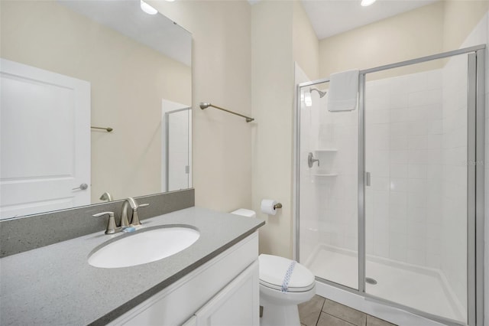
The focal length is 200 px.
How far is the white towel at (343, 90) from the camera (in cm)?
165.3
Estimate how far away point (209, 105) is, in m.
1.417
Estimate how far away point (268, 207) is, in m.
1.794
